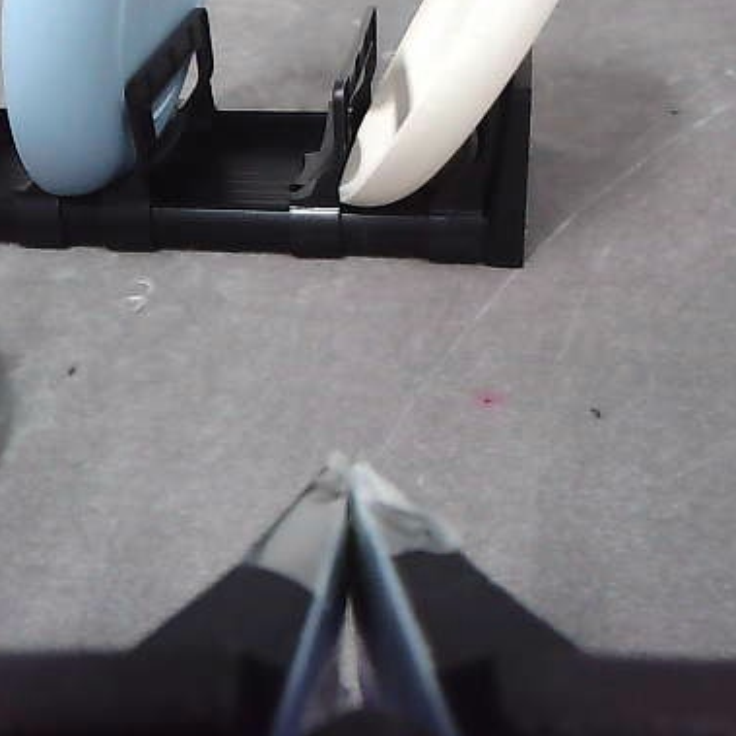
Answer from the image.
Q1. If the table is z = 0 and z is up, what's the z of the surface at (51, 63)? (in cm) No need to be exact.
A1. roughly 10 cm

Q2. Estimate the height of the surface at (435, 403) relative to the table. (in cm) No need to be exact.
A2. roughly 0 cm

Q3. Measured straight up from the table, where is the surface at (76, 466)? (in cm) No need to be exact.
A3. roughly 0 cm

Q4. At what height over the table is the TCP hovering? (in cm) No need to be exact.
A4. roughly 12 cm

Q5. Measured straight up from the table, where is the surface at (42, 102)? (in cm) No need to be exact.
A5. roughly 9 cm

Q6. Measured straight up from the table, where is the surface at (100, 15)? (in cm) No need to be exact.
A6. roughly 11 cm

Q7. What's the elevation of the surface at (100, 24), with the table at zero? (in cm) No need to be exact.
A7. roughly 11 cm

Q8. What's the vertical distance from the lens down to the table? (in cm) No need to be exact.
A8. roughly 22 cm

